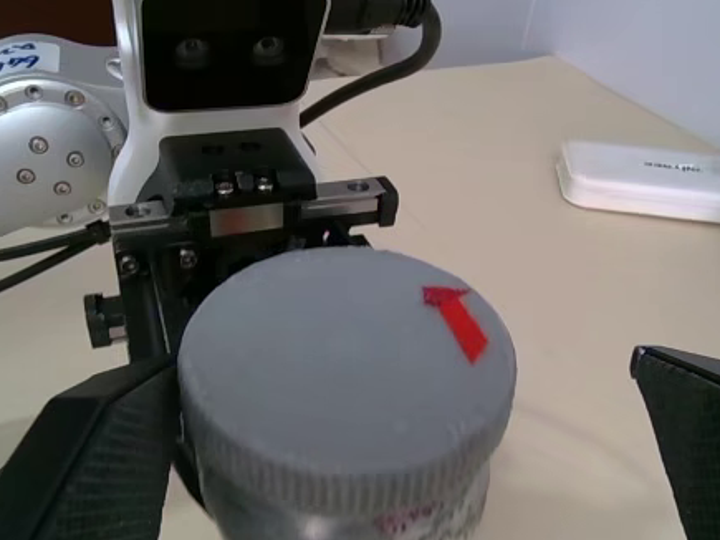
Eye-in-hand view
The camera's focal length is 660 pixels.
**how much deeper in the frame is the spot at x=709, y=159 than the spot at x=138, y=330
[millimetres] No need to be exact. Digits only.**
470

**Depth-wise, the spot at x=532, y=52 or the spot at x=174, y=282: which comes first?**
spot at x=174, y=282

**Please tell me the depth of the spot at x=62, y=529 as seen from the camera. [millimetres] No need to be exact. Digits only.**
62

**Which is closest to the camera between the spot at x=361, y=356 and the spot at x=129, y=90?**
spot at x=361, y=356

